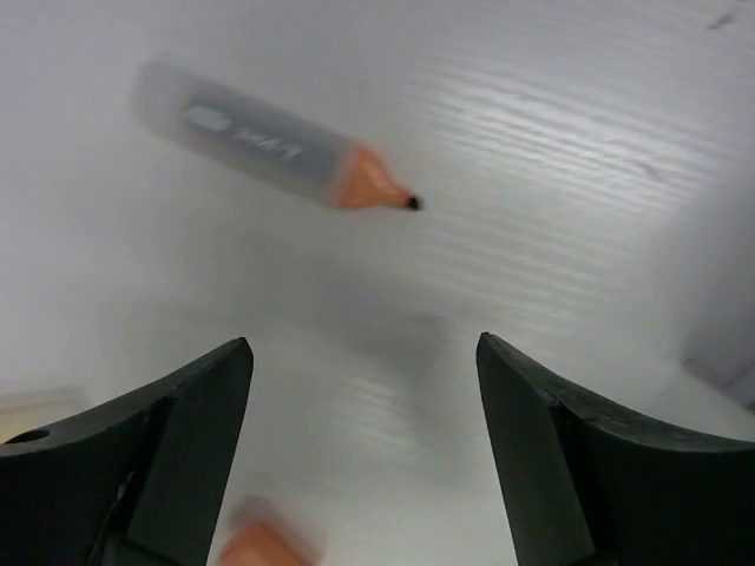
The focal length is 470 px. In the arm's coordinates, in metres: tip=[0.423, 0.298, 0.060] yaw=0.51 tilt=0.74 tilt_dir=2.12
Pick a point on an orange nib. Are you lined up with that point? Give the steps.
Orange nib: at (257, 545)
Where the gripper would land if it went straight down: (369, 326)
Error right in the picture ≈ -0.046 m
Error up in the picture ≈ -0.089 m
Picture right, in the arm's axes = (cos(yaw), sin(yaw)) = (cos(0.51), sin(0.51)) = (0.873, 0.488)
Picture up, in the arm's axes = (-sin(yaw), cos(yaw)) = (-0.488, 0.873)
Move = error right * picture right + error up * picture up = -0.046 * (0.873, 0.488) + (-0.089) * (-0.488, 0.873) = (0.003, -0.100) m
Goal = tip + move = (0.423, 0.298) + (0.003, -0.100) = (0.426, 0.198) m
Distance to move = sqrt(0.003^2 + (-0.100)^2) = 0.100 m
Lined up (within 0.02 m)? 0.100 >= 0.02, so no
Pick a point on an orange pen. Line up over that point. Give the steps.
Orange pen: at (237, 129)
Where the gripper would land if it went straight down: (369, 326)
Error right in the picture ≈ -0.046 m
Error up in the picture ≈ 0.074 m
Picture right, in the arm's axes = (cos(yaw), sin(yaw)) = (cos(0.51), sin(0.51)) = (0.873, 0.488)
Picture up, in the arm's axes = (-sin(yaw), cos(yaw)) = (-0.488, 0.873)
Move = error right * picture right + error up * picture up = -0.046 * (0.873, 0.488) + 0.074 * (-0.488, 0.873) = (-0.076, 0.042) m
Goal = tip + move = (0.423, 0.298) + (-0.076, 0.042) = (0.347, 0.340) m
Distance to move = sqrt((-0.076)^2 + 0.042^2) = 0.087 m
Lined up before moving (within 0.02 m)? 0.087 >= 0.02, so no
